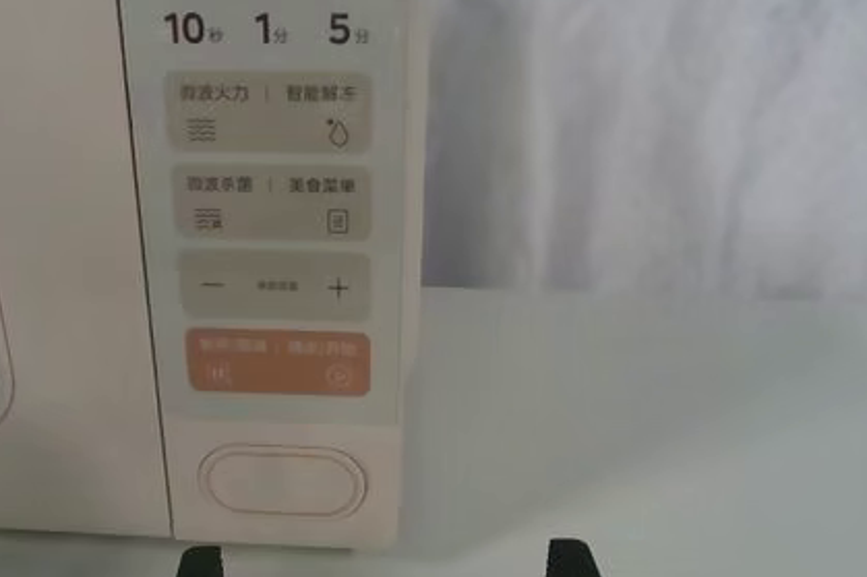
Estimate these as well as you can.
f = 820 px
Q1. Tell me how long the button is, end to end. Answer in cm. Number only.
A1. 5.7

Q2. What depth would a depth sensor at the camera report for the button (cm)? Number only.
A2. 27.8

